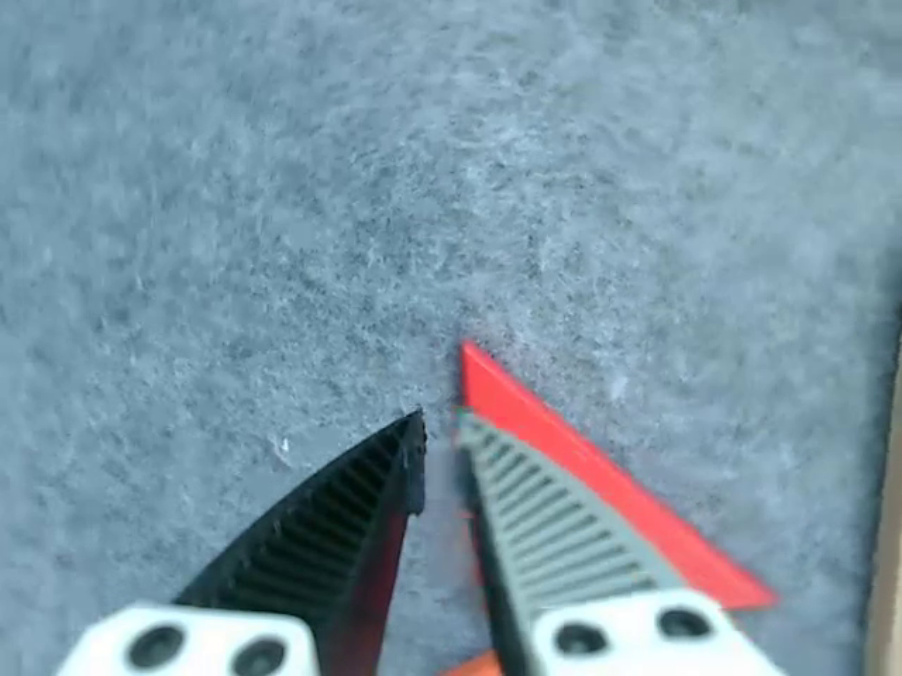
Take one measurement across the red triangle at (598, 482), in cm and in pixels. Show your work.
Real size ≈ 9.1 cm
Edge pixels: (462, 368), (750, 608)
Size in the image = √((750 − 462)² + (608 − 368)²) = 375 px
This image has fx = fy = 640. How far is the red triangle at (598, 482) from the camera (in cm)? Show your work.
Depth = focal length × real size ÷ size in the image = 640 × 9.1 ÷ 375 = 15.5 cm
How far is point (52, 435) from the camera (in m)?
0.163
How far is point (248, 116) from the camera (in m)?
0.154
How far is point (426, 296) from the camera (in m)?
0.156
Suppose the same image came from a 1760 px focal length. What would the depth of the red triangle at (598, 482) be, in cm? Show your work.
Depth = focal length × real size ÷ size in the image = 1760 × 9.1 ÷ 375 = 42.7 cm
